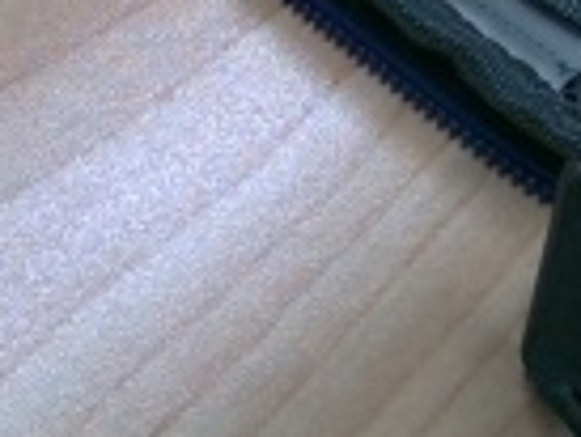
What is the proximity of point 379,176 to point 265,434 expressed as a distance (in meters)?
0.034

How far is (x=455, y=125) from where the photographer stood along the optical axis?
0.117m

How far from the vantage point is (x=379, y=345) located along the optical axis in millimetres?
105

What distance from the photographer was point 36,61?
109 mm

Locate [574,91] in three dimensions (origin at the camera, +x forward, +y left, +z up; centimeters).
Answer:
(11.2, -3.0, 1.4)

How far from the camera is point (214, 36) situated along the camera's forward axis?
0.116m

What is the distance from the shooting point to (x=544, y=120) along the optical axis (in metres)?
0.111

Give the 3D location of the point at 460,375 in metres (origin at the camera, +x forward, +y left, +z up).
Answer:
(0.106, -0.017, -0.017)

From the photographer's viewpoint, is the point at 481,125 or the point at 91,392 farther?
the point at 481,125

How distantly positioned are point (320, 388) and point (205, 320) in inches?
0.55

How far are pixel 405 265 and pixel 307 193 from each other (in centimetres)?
1.3

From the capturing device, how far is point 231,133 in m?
0.111

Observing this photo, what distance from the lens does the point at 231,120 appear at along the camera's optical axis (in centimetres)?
11.2

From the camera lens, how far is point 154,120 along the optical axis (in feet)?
0.358

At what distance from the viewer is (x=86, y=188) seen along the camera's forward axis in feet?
0.340

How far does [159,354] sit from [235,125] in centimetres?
3.0

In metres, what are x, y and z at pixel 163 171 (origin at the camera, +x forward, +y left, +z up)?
(0.107, 0.015, 0.005)

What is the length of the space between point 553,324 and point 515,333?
0.054 ft

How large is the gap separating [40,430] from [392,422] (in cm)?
3.7
